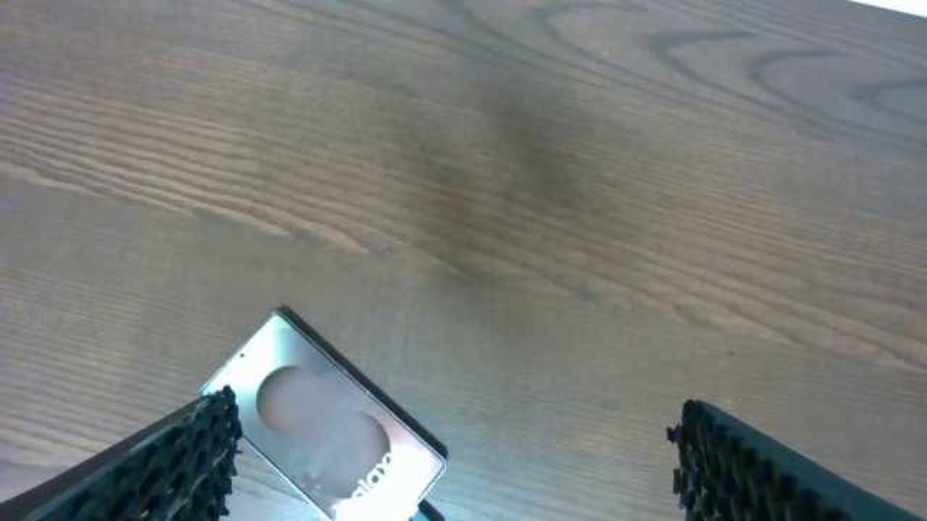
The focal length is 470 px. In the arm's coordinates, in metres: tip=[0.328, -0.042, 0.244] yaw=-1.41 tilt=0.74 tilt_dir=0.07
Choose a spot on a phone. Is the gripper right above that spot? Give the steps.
Phone: pixel (329, 431)
Going straight down, the gripper lands at: (435, 403)
Gap right in the picture ≈ -0.071 m
Gap up in the picture ≈ -0.020 m
Picture right, in the arm's axes = (cos(yaw), sin(yaw)) = (cos(-1.41), sin(-1.41)) = (0.160, -0.987)
Picture up, in the arm's axes = (-sin(yaw), cos(yaw)) = (0.987, 0.160)
Move = gap right × picture right + gap up × picture up = -0.071 × (0.160, -0.987) + (-0.020) × (0.987, 0.160) = (-0.031, 0.067) m
New position = tip + move = (0.328, -0.042) + (-0.031, 0.067) = (0.297, 0.025) m
Distance to move = √((-0.031)² + 0.067²) = 0.074 m
Lined up (within 0.02 m)? 0.074 ≥ 0.02, so no
